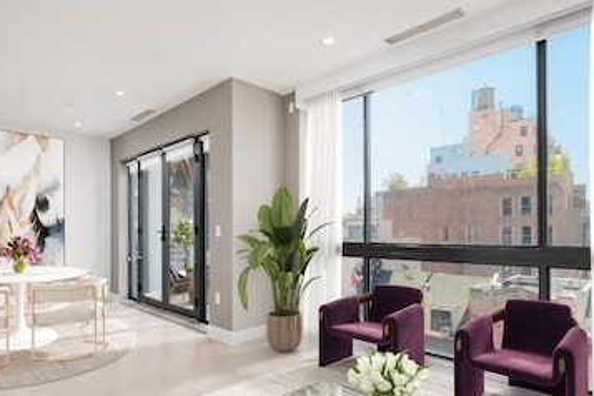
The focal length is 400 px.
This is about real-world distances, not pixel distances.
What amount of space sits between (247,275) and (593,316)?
9.92ft

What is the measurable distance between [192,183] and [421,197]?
318 centimetres

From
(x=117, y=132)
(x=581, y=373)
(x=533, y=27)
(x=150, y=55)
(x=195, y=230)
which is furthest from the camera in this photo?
(x=117, y=132)

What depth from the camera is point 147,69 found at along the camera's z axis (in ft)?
14.4

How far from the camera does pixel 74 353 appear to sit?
4096 mm

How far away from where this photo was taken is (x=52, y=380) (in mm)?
3370

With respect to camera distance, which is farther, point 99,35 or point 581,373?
point 99,35

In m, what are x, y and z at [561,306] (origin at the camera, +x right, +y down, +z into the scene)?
(1.87, 0.79, 2.78)

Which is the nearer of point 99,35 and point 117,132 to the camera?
point 99,35

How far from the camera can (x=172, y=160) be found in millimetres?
6159

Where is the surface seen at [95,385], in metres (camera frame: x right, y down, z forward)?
(-1.70, 1.59, 3.27)

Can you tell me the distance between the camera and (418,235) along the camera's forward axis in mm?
3900

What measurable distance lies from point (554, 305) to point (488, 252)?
647 mm

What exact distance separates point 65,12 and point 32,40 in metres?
0.73

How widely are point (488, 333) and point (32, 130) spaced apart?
704cm

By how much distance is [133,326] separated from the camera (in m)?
5.26

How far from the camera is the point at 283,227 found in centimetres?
426

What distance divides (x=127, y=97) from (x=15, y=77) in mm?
1171

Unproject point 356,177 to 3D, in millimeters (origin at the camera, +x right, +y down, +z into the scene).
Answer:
(660, -202, 4462)

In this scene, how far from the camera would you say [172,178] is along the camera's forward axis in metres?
6.17

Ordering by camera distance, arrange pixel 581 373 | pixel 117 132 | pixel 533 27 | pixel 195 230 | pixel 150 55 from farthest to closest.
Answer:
1. pixel 117 132
2. pixel 195 230
3. pixel 150 55
4. pixel 533 27
5. pixel 581 373

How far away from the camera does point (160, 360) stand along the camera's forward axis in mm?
3914
